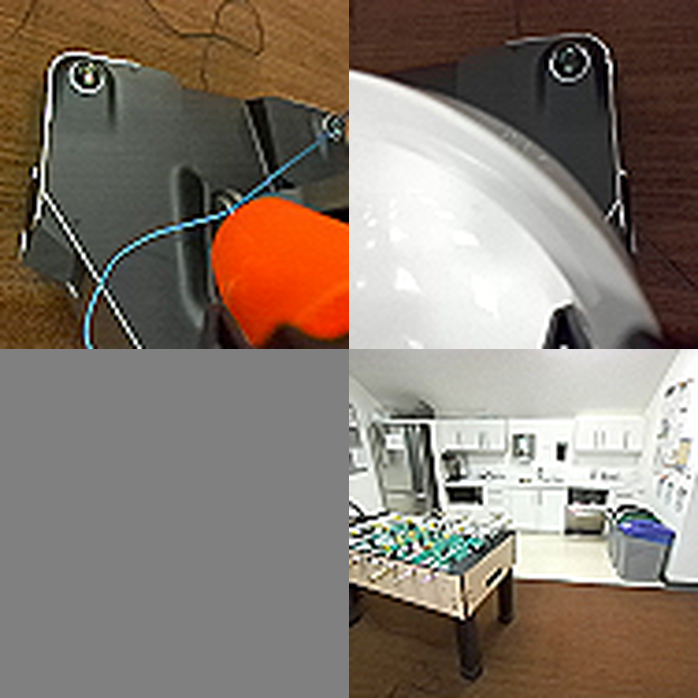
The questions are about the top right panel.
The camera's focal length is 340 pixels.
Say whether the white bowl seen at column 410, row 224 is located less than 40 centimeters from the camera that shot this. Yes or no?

yes

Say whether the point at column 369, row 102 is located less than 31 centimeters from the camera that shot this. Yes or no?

yes

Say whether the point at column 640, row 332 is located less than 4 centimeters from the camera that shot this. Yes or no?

no

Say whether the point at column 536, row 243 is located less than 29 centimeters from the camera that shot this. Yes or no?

yes

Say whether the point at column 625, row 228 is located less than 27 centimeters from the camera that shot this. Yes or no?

no

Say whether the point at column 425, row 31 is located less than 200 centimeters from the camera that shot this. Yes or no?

yes

